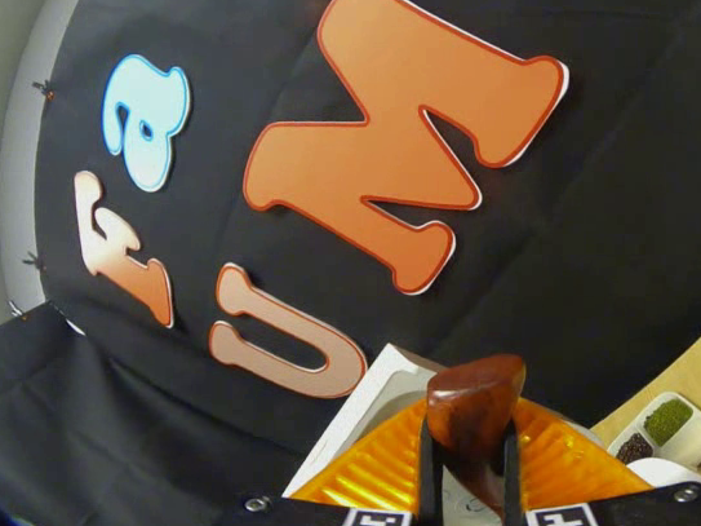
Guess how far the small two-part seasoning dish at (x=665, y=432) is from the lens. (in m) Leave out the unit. 0.390
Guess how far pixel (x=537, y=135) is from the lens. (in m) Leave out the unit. 0.412
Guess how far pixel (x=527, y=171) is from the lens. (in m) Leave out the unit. 0.436
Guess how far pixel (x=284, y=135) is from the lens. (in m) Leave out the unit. 0.515
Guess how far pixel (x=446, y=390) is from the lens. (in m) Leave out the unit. 0.107
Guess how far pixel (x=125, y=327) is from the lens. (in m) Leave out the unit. 0.937
